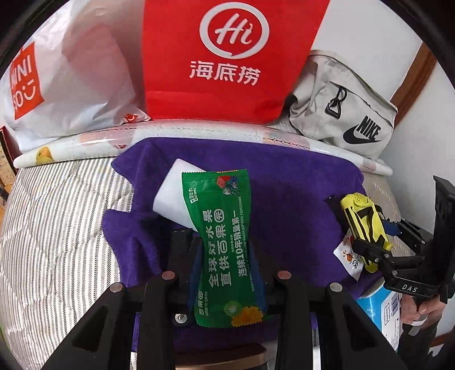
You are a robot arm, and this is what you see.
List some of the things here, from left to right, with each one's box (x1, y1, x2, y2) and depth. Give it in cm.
- rolled plastic mat: [14, 120, 393, 176], 17.3 cm
- purple towel: [103, 138, 379, 352], 20.6 cm
- white tissue: [152, 159, 205, 231], 13.8 cm
- beige Nike bag: [289, 51, 397, 159], 23.4 cm
- white small packet: [334, 229, 364, 281], 18.5 cm

